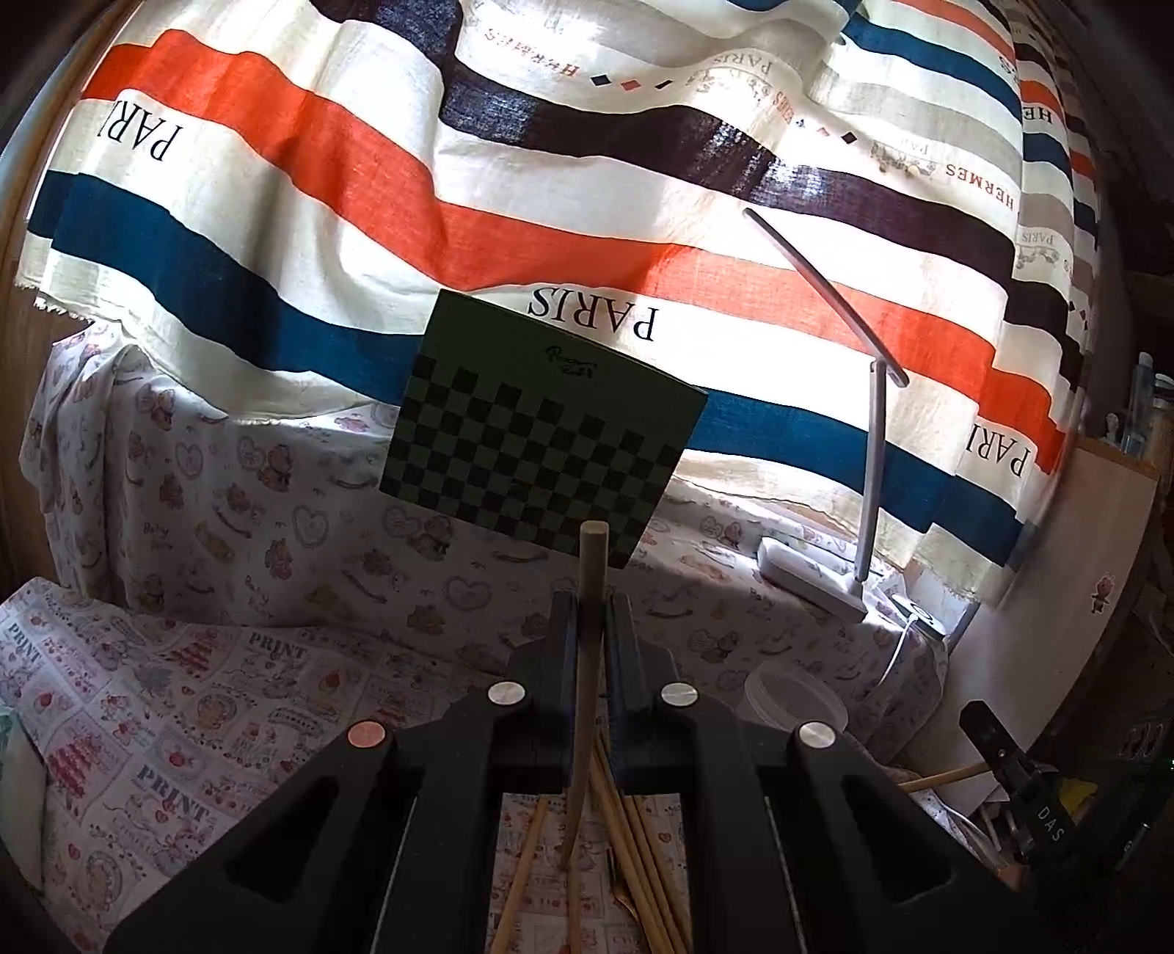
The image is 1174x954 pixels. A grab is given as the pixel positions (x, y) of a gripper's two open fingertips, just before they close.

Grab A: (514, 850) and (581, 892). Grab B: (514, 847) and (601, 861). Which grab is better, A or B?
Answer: B

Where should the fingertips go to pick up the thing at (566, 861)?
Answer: [[552, 889], [569, 825]]

